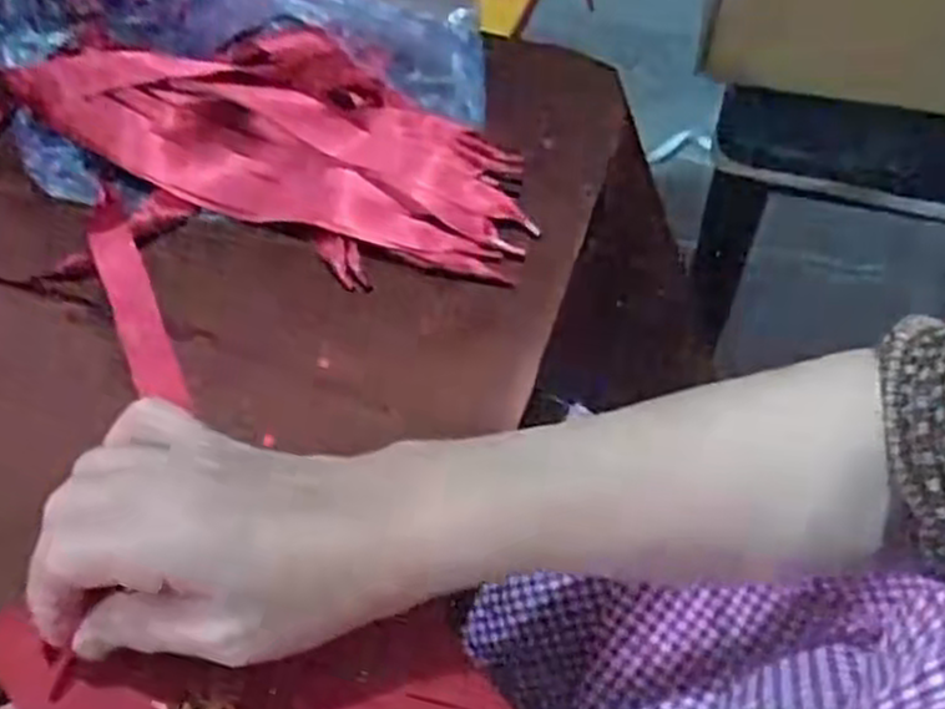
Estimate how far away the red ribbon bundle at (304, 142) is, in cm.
51.2
